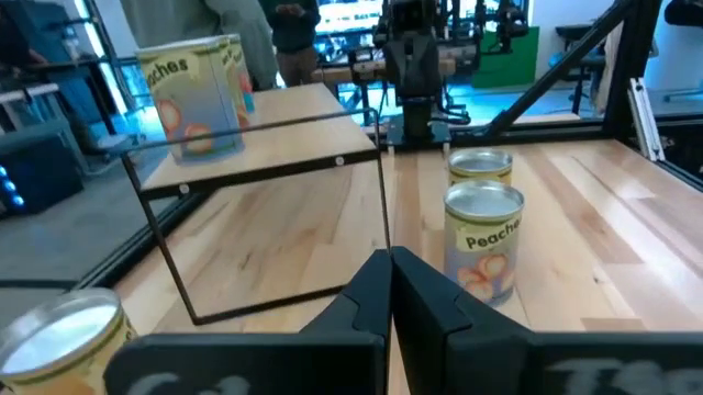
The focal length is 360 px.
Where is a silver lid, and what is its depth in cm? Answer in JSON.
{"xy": [487, 201], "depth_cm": 31.3}
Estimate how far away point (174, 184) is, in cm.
28.7
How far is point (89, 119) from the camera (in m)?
3.457
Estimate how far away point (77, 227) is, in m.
2.313
